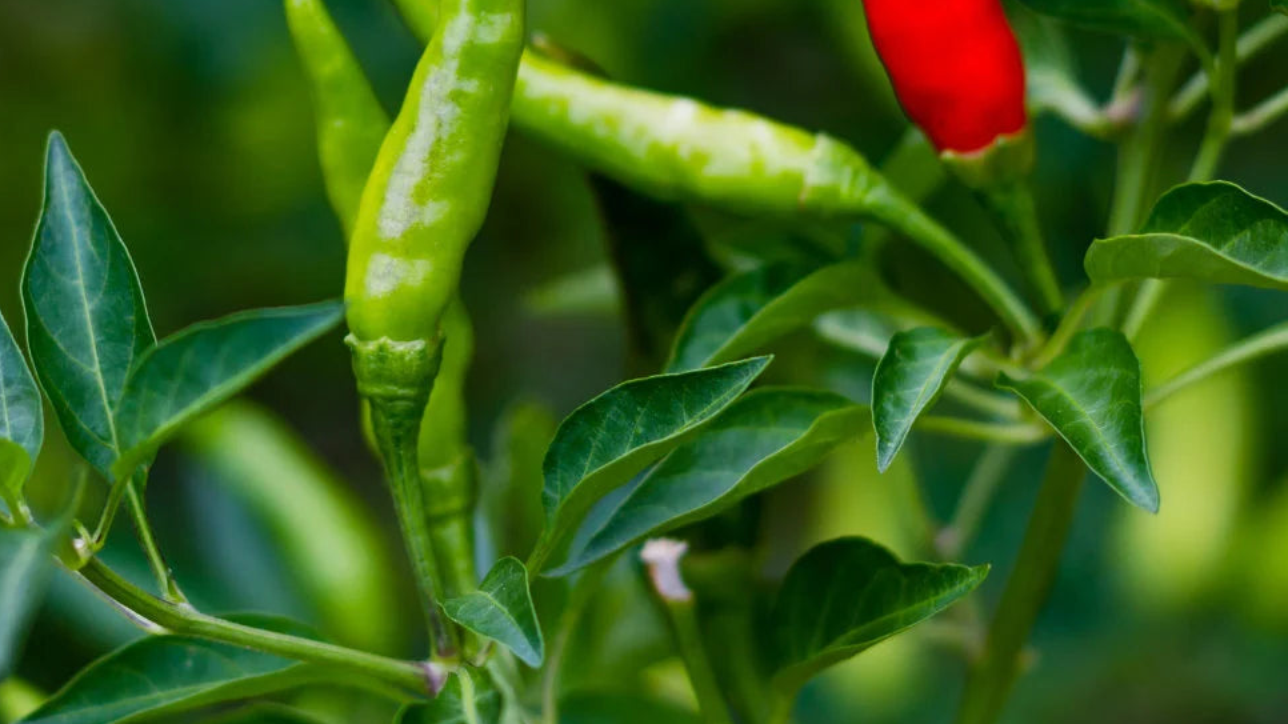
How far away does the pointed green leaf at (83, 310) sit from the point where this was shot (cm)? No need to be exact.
24 centimeters, roughly.
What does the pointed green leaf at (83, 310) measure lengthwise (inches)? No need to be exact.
I make the pointed green leaf at (83, 310) about 1 inch.
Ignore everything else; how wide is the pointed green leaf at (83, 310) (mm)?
It measures about 10 millimeters.
